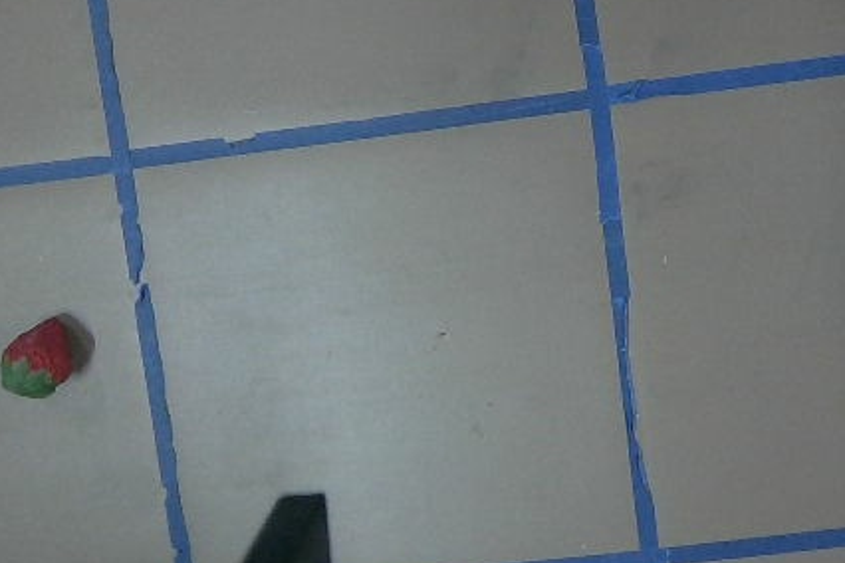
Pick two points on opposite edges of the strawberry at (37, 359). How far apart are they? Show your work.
Actual size ≈ 3.0 cm
Edges: (17, 337), (58, 383)
Size in pixels = √((58 − 17)² + (383 − 337)²) = 62 px
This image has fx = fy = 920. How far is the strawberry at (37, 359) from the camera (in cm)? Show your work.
Depth = focal length × actual size ÷ size in pixels = 920 × 3.0 ÷ 62 = 44.5 cm
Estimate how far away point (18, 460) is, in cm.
48.1
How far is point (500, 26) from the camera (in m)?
0.456
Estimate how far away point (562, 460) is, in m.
0.472
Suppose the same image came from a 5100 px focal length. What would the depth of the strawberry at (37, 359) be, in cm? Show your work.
Depth = focal length × actual size ÷ size in pixels = 5100 × 3.0 ÷ 62 = 246.8 cm
